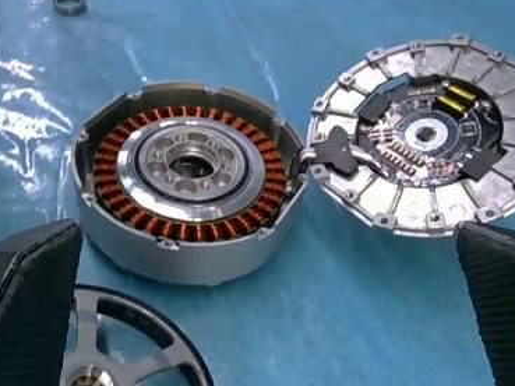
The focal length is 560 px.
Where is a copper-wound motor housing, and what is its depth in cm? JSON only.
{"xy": [190, 195], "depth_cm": 20.3}
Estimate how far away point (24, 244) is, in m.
0.084
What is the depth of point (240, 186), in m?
0.211
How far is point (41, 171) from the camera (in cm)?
25.1
